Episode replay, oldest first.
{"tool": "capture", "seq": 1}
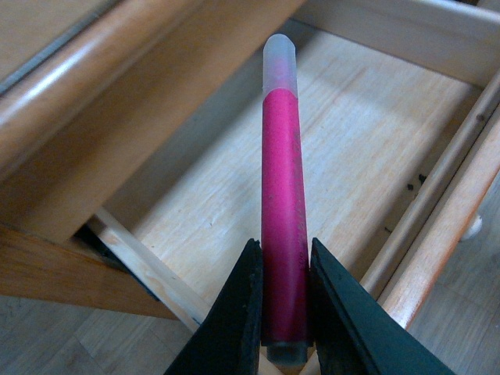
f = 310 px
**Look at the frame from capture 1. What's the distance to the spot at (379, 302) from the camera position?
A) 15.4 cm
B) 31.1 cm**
A)

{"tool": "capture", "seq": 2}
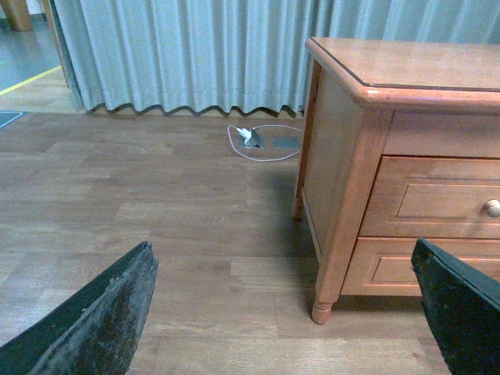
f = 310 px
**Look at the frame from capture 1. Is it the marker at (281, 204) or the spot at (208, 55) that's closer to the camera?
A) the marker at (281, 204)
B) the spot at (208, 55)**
A)

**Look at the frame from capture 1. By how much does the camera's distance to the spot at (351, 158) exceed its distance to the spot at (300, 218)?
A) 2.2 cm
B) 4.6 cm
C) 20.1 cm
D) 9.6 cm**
C)

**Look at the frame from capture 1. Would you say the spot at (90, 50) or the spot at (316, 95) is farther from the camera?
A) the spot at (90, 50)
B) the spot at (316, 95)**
B)

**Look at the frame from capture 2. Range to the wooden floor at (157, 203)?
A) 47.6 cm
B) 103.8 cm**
B)

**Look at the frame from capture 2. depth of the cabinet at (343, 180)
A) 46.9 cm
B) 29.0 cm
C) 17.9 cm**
A)

